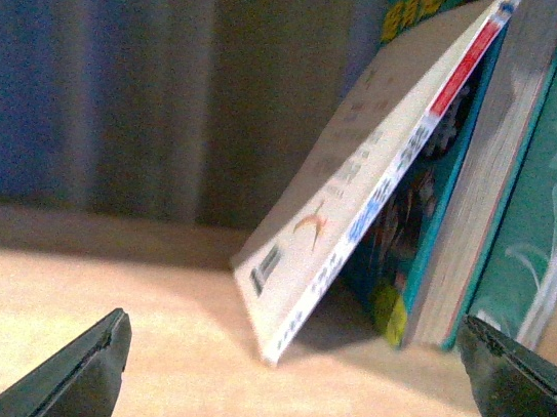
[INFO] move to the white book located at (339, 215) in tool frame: Right: 37 mm; down: 29 mm; forward: 121 mm
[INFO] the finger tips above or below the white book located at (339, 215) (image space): Below
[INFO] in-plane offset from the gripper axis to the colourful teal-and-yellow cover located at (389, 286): Right: 81 mm; down: 93 mm
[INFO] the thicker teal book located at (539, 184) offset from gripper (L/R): Right: 136 mm
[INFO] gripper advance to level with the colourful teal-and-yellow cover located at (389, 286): 144 mm
